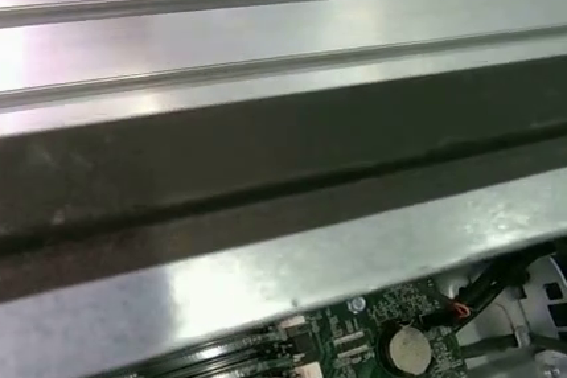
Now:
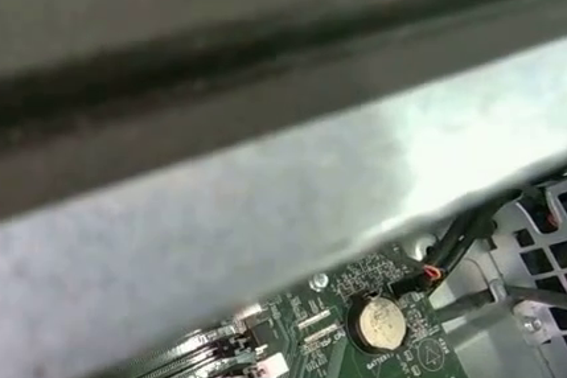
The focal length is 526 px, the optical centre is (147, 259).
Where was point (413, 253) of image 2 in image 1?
[445, 291]
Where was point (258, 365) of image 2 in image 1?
[296, 370]
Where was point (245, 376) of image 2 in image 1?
[283, 377]
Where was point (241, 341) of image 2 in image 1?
[283, 347]
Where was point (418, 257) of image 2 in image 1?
[450, 295]
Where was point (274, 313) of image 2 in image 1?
[313, 327]
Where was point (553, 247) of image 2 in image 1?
out of view
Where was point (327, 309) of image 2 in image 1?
[361, 331]
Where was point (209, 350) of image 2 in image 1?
[253, 352]
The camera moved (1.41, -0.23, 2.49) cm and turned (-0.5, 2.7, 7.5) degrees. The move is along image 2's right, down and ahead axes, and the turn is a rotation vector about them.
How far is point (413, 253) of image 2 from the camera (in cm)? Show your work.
In image 1: (445, 291)
Lens distortion: small
With the camera's turn undone = (445, 291) rotated by (0.5, -2.7, -7.5) degrees = (414, 249)
Parallax in y = 249 - 253 = -4 px, too small to triangulate
Depth by eye ≈ 22.8 cm
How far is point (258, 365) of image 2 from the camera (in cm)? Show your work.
In image 1: (296, 370)
Lens distortion: small
With the camera's turn undone = (296, 370) rotated by (0.5, -2.7, -7.5) degrees = (282, 345)
Parallax in x = 282 - 258 = 24 px
Pixels from centre = 282 - 147 = 135 px
Depth = (focal length × move right - pixels from centre × move ahead) / parallax = (526 × 1.41 - 135 × 2.49) / 24 = (741.66 - 336.15) / 24 = 405.51 / 24 = 16.9 cm
